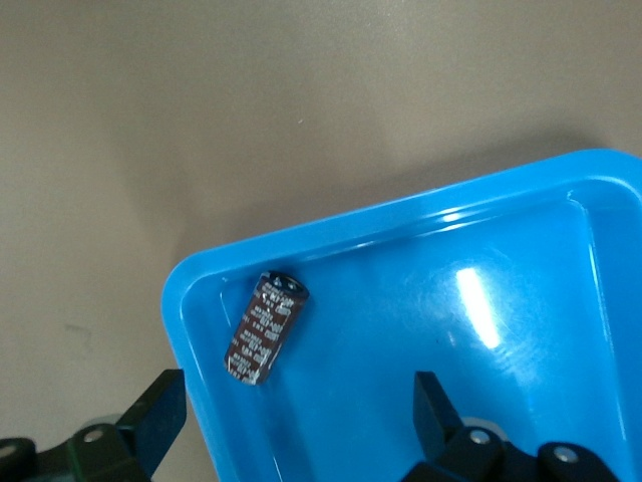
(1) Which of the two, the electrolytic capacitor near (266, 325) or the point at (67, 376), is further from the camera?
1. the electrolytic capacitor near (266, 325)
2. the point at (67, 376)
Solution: 2
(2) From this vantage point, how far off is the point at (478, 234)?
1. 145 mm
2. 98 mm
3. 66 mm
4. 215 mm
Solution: 4
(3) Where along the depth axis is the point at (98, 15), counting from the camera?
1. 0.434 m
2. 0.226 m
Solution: 2
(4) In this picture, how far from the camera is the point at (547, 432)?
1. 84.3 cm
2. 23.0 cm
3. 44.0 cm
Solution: 2
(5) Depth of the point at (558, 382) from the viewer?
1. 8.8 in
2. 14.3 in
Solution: 1
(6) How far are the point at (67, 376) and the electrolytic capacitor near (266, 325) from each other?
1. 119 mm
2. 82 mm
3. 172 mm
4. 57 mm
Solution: 3
